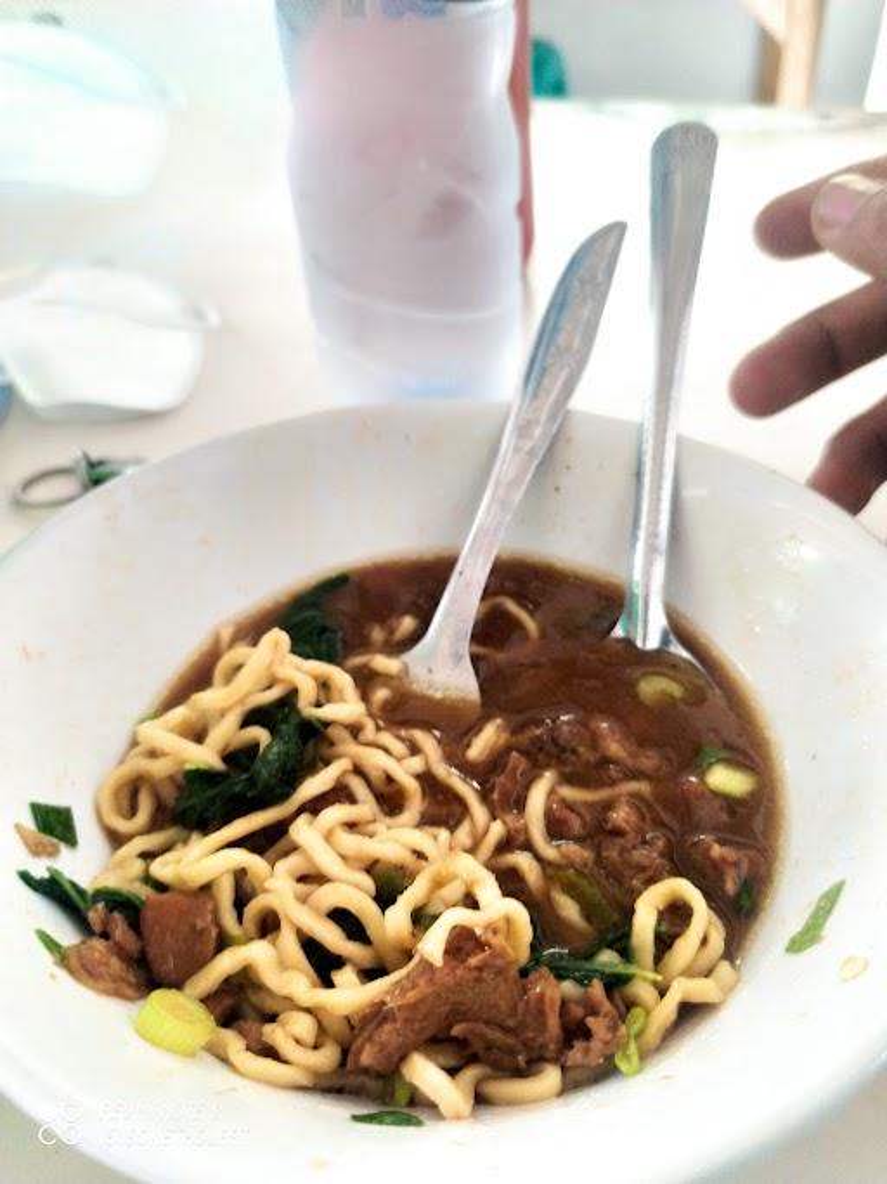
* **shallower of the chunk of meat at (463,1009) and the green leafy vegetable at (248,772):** the chunk of meat
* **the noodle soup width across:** 138 millimetres
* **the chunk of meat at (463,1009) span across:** 22 millimetres
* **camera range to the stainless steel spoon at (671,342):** 412 millimetres
